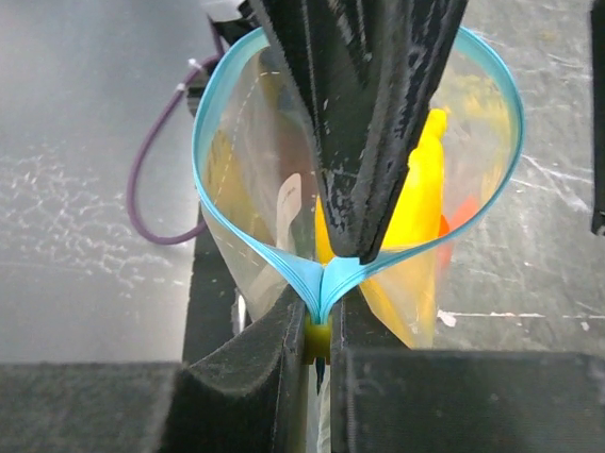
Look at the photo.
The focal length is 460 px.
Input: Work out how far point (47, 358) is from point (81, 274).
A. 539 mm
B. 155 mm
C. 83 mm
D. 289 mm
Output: C
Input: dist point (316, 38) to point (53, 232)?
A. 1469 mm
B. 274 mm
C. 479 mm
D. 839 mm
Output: C
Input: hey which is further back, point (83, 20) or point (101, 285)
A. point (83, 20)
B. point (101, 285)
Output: A
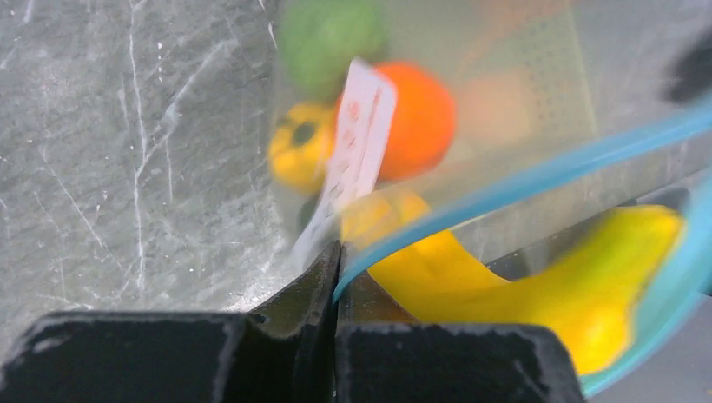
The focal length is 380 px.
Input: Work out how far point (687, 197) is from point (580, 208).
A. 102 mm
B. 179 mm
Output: B
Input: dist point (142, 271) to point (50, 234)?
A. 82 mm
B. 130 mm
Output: A
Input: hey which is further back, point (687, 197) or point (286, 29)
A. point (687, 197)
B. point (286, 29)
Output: A
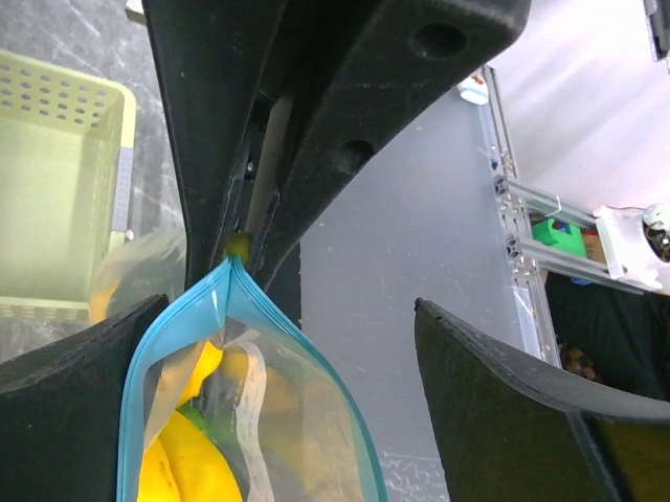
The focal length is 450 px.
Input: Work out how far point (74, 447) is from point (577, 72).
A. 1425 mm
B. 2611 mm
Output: A
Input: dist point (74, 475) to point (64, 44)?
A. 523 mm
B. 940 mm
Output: A
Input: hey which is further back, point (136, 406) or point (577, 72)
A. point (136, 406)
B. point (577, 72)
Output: B
